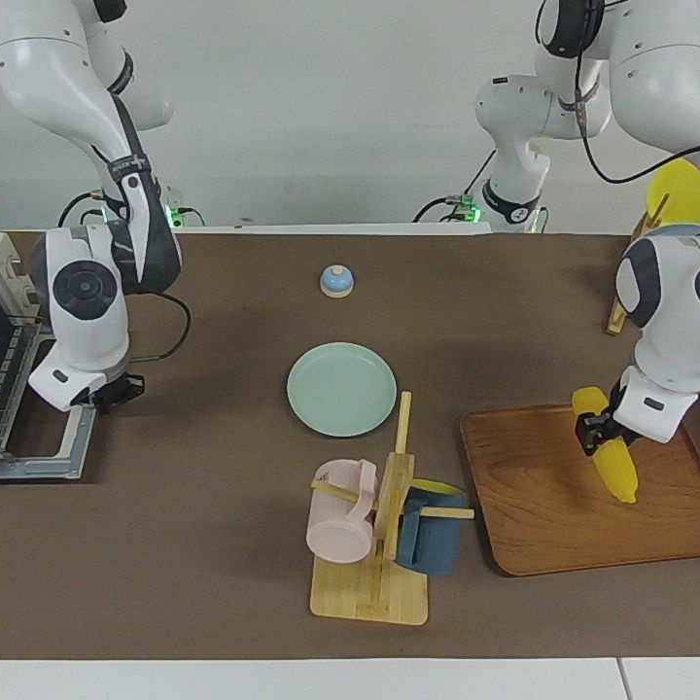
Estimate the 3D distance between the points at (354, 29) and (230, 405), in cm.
107.4
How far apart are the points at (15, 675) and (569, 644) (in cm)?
72.3
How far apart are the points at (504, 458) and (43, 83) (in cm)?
82.1
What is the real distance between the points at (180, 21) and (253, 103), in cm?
27.7
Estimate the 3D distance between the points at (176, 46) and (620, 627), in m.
1.572
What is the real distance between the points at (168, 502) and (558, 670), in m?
0.585
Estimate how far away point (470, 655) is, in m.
0.785
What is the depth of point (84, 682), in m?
0.764
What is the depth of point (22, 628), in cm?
80.0
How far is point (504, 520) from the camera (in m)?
0.888
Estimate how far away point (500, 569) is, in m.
0.856
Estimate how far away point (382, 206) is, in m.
2.010
